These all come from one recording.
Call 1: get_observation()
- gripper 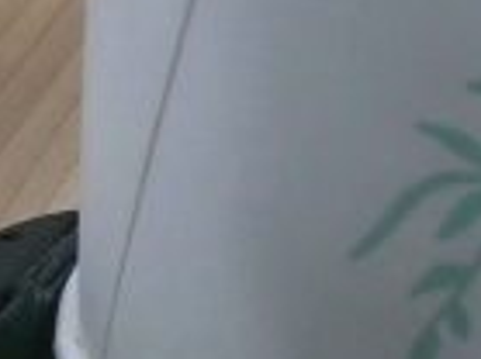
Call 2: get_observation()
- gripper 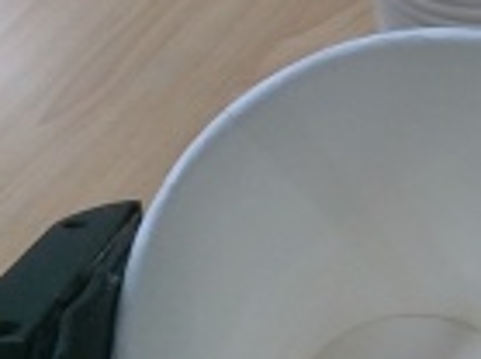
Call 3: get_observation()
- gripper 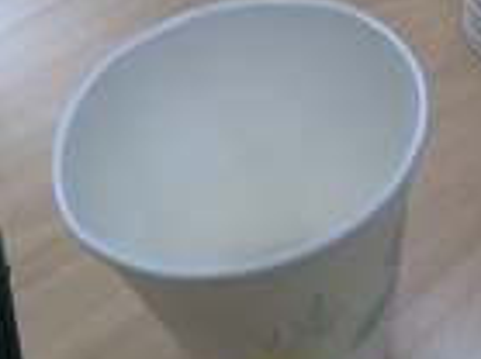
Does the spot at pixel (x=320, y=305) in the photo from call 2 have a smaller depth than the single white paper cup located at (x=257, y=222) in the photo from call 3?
yes
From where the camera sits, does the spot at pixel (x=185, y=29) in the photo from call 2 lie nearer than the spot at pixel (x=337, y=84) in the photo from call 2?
no
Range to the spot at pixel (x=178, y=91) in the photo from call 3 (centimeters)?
17.4 cm
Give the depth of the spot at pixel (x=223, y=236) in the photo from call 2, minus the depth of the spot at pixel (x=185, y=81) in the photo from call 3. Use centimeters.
-7.2 cm
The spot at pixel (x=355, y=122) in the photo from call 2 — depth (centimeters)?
10.2 cm
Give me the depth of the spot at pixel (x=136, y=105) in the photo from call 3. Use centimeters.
16.9 cm
